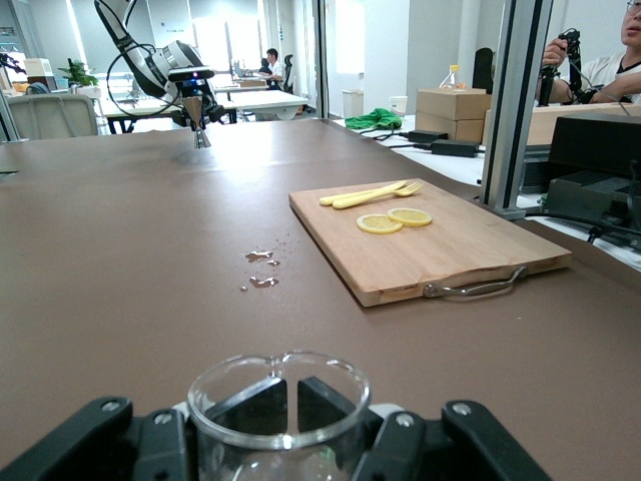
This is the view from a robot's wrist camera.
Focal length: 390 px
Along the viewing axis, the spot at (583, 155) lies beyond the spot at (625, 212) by 10 centimeters.
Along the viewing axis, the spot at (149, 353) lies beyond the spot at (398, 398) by 5 centimeters.
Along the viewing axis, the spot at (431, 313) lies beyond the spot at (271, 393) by 21 centimeters.
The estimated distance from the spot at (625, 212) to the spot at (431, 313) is 31 centimeters.
